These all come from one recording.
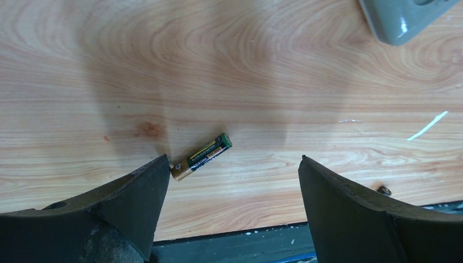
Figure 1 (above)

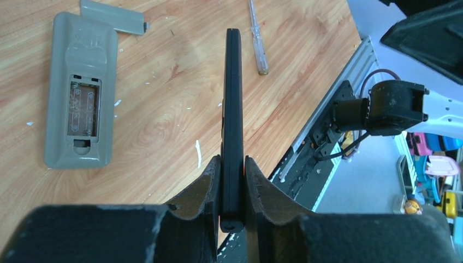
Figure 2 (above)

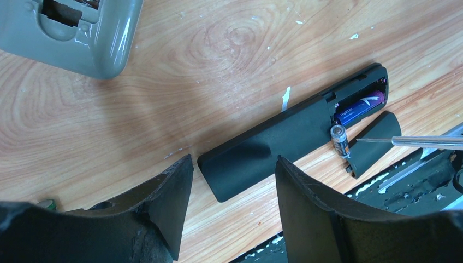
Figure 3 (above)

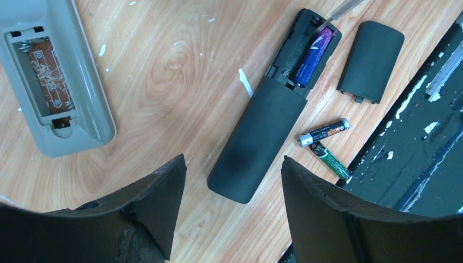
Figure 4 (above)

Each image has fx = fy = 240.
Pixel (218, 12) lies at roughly 16.7 cm from the camera.
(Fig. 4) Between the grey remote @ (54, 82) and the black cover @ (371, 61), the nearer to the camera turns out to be the grey remote.
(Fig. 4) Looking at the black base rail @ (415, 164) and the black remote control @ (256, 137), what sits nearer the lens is the black remote control.
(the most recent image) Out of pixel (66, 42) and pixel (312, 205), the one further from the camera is pixel (66, 42).
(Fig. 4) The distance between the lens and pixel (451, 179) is 21.6 cm.
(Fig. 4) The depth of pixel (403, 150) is 20.8 cm.
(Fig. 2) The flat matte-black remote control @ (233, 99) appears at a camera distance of 14.9 cm.
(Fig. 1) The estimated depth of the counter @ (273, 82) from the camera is 13.5 cm.
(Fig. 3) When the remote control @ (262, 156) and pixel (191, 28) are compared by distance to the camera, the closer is pixel (191, 28).
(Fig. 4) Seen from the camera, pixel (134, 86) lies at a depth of 17.0 cm.
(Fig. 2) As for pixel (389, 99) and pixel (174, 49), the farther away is pixel (389, 99).
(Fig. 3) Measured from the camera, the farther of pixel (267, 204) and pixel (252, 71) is pixel (267, 204).
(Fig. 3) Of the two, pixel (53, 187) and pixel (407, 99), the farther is pixel (407, 99).
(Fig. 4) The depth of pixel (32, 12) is 13.5 cm.
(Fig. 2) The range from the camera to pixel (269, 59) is 38.0 cm.
